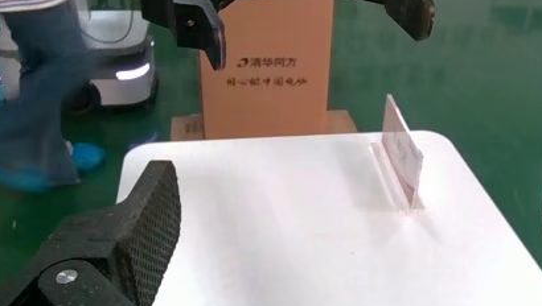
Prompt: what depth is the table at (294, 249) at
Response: It's 760 mm away.

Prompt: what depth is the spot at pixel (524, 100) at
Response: It's 2410 mm away.

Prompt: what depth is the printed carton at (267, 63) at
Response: It's 1769 mm away.

